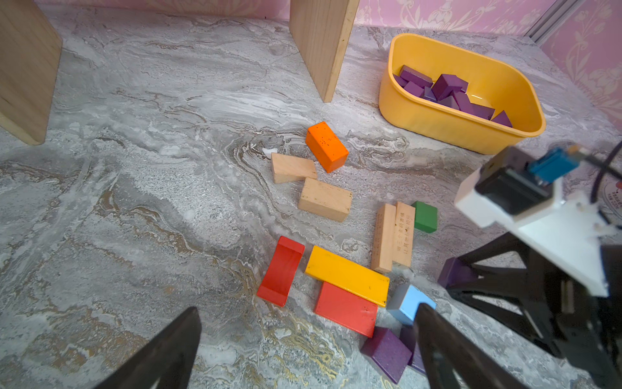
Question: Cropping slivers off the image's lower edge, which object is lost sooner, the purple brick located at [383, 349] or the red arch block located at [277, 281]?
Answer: The purple brick

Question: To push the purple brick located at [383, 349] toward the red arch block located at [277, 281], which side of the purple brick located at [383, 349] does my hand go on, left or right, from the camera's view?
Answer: Right

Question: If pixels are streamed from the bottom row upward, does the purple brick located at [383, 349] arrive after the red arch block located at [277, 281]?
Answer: No

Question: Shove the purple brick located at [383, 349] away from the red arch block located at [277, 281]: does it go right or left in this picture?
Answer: Right

